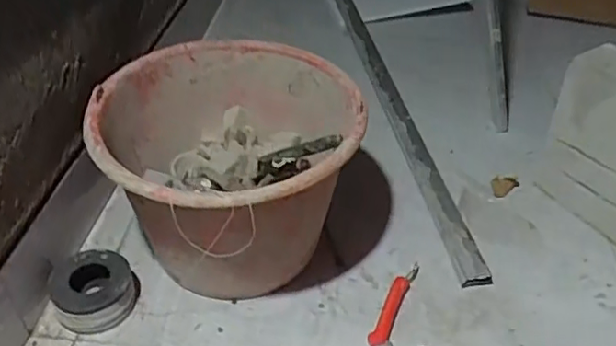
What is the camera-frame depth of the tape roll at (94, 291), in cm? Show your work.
Edges: (49, 291), (140, 291)
Real size parallel to the image plane ≈ 9.9 cm
Size in pixels = 140 - 49 = 91 px
Focal length ≈ 600 px
Depth = focal length × real size / size in pixels = 600 × 9.9 / 91 = 65.3 cm
